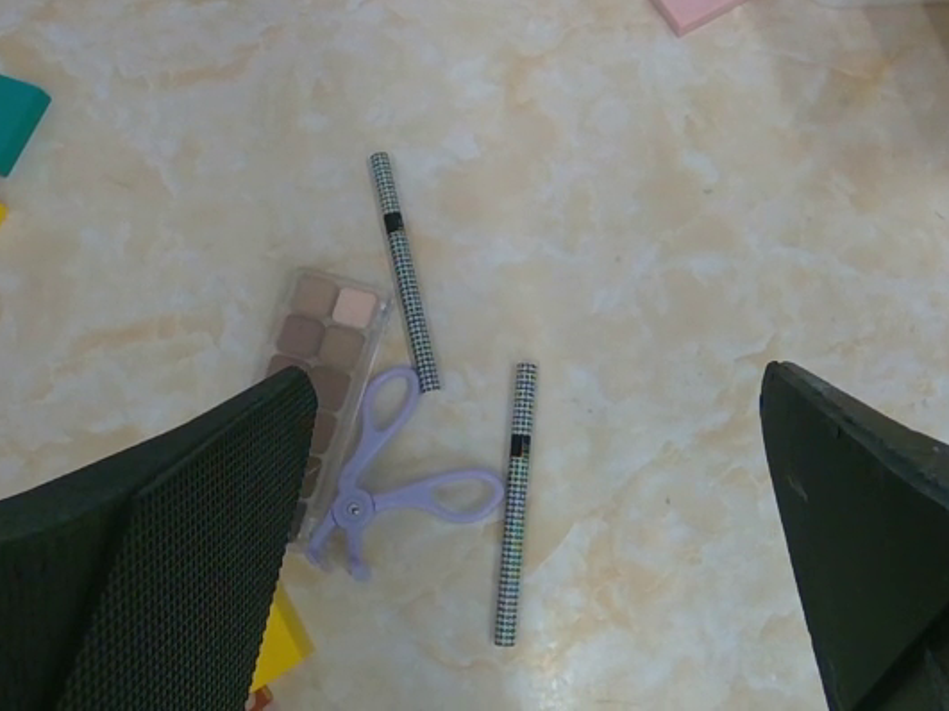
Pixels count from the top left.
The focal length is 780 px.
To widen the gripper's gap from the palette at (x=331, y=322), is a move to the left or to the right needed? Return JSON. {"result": "right"}
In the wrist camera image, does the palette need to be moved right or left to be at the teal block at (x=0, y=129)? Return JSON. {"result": "left"}
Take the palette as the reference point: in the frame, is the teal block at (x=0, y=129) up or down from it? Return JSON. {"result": "up"}
